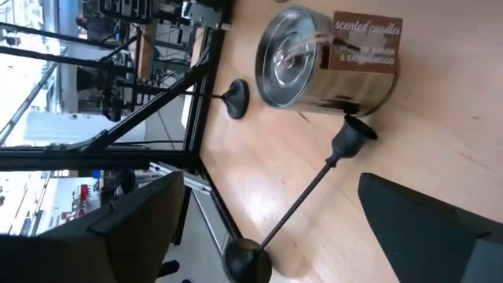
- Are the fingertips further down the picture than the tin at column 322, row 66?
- Yes.
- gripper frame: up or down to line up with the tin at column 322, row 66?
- Up.
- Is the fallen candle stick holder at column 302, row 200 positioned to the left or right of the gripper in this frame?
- Right.
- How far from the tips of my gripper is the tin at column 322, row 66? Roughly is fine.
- About 9 cm.
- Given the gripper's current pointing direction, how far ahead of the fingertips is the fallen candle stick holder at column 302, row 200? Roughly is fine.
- About 13 cm.
